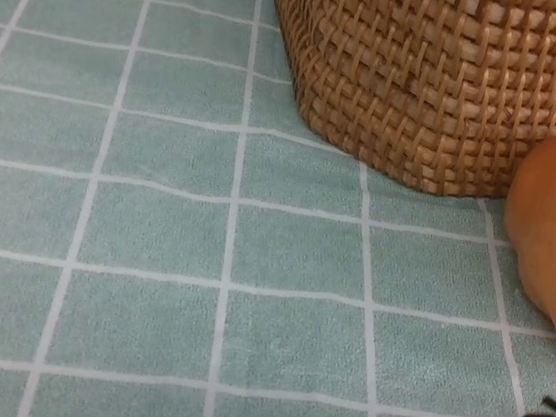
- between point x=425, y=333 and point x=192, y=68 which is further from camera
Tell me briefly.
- I think point x=192, y=68.
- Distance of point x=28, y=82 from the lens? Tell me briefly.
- 0.329 metres, roughly.
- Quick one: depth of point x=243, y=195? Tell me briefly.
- 0.303 metres from the camera.
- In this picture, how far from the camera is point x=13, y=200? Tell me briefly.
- 0.280 metres or so.
